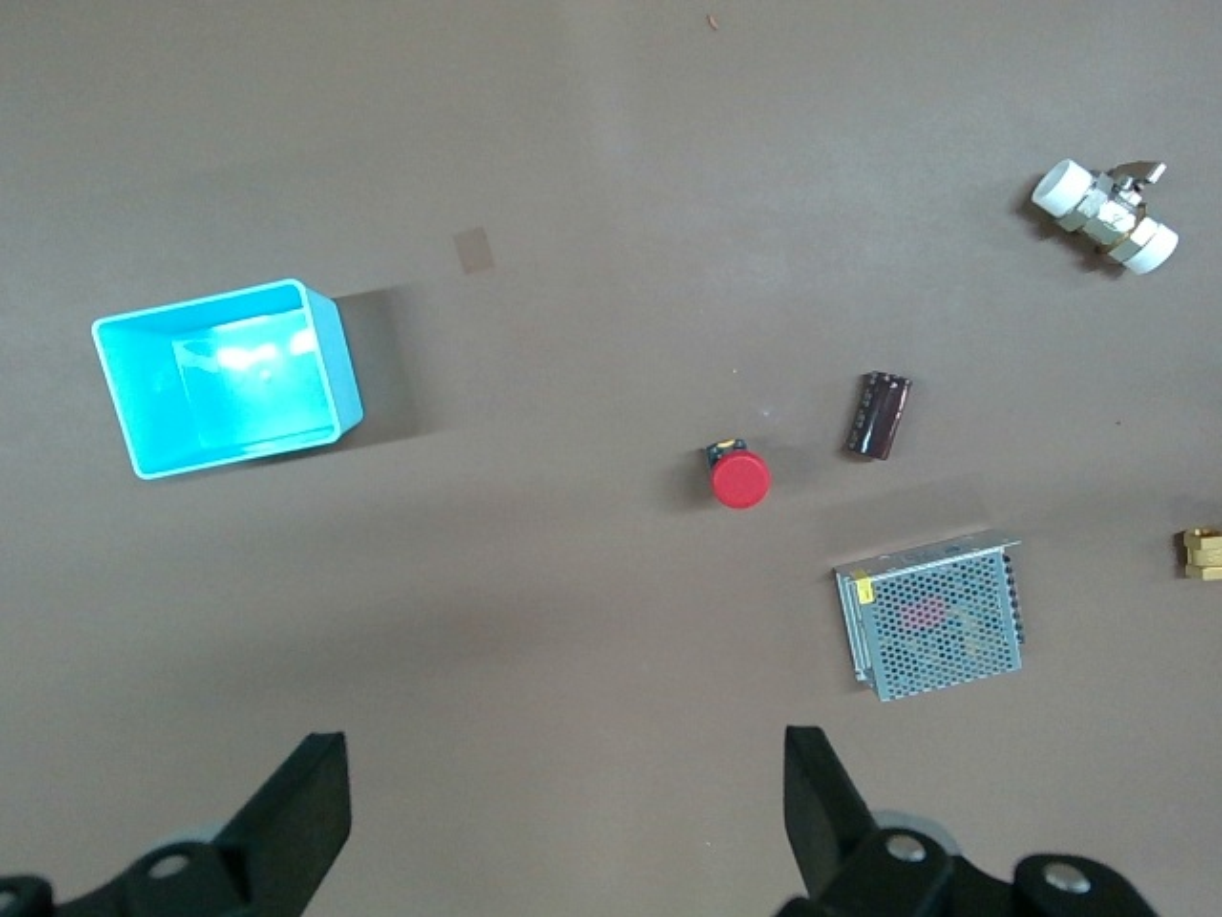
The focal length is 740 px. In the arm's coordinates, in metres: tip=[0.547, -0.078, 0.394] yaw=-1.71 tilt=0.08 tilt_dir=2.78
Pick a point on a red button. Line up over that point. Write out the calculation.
Red button: pixel (739, 476)
Where the gripper would land: (612, 461)
Gap right in the image ≈ 0.085 m
Gap up in the image ≈ 0.001 m
Image right, in the arm's axes = (cos(yaw), sin(yaw)) = (cos(-1.71), sin(-1.71)) = (-0.139, -0.990)
Image up, in the arm's axes = (-sin(yaw), cos(yaw)) = (0.990, -0.139)
Move = gap right × image right + gap up × image up = 0.085 × (-0.139, -0.990) + 0.001 × (0.990, -0.139) = (-0.011, -0.084) m
Goal = tip + move = (0.547, -0.078) + (-0.011, -0.084) = (0.536, -0.162) m
Distance to move = √((-0.011)² + (-0.084)²) = 0.085 m
Lined up before the move (within 0.02 m)? 0.085 ≥ 0.02, so no
